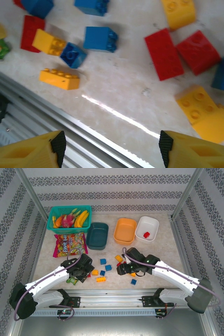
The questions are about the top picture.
which one closer to camera, the yellow slab @ (196,105) or the point at (153,141)?
It looks like the yellow slab @ (196,105) is nearer.

What distance separates the point at (142,52) from the camera, in centimeters?
20.6 cm or so.

Would the point at (73,142) be farther from the viewpoint than the point at (157,144)? Reply YES or NO.
YES.

Give the depth of the point at (129,74) relative to the camera. [centimeters]
That's 21.6 cm.

